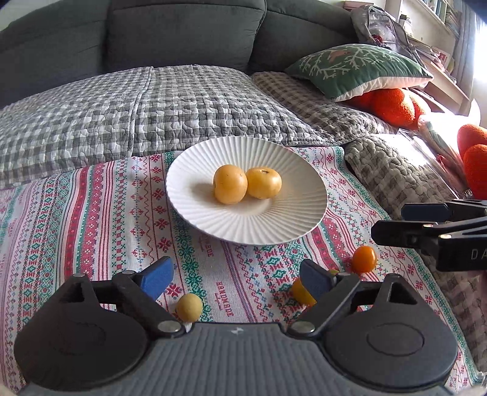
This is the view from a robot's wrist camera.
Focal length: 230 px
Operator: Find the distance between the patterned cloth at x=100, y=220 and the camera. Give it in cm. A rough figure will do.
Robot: Roughly 26 cm
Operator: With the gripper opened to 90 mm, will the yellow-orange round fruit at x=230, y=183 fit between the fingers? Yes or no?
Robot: Yes
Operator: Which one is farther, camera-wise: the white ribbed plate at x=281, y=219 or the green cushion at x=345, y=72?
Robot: The green cushion
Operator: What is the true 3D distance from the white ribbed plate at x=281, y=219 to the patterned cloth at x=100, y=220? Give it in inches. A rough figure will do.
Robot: Roughly 9 in
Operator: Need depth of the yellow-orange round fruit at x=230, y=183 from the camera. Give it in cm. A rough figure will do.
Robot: Roughly 27 cm
